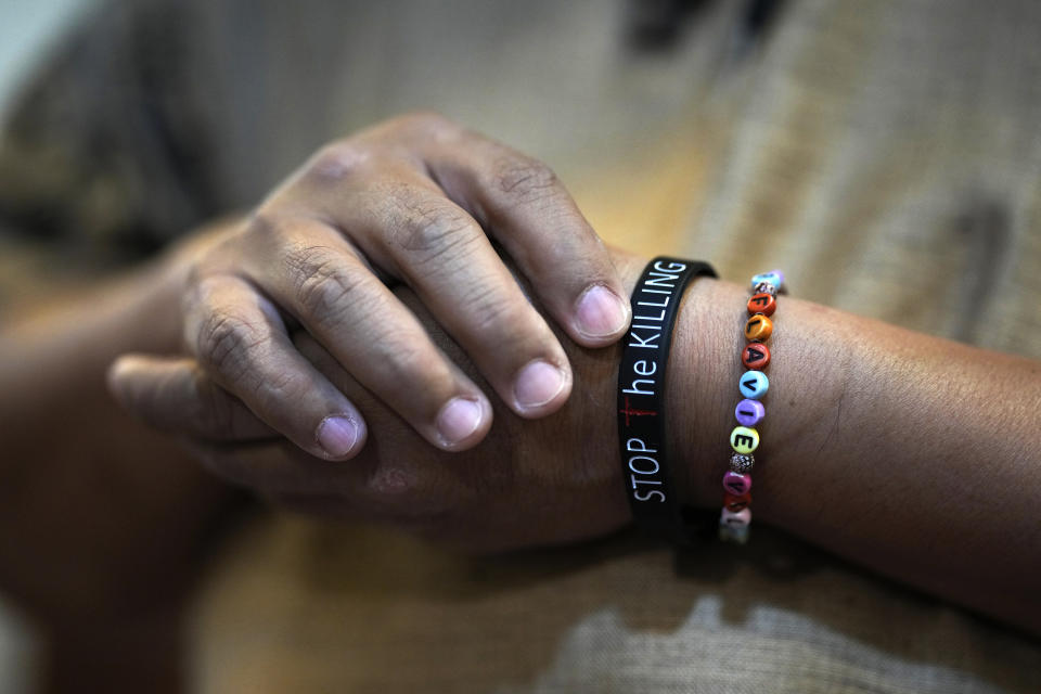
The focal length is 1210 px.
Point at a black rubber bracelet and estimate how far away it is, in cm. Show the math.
Pixel: (651, 398)
Opposite edges: (648, 530), (659, 257)
Size in the image = √((659 - 648)² + (530 - 257)²) = 273 px
Physical size ≈ 6.5 cm
Distance from the camera = focal length · physical size / size in the image = 1210 · 6.5 / 273 = 28.8 cm
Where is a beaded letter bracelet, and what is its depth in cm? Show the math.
Pixel: (749, 409)
Opposite edges: (730, 541), (767, 272)
Size in the image = √((767 - 730)² + (541 - 272)²) = 272 px
Physical size ≈ 6.4 cm
Distance from the camera = focal length · physical size / size in the image = 1210 · 6.4 / 272 = 28.5 cm
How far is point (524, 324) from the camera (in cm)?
28.1
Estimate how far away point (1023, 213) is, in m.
0.330
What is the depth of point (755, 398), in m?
0.283
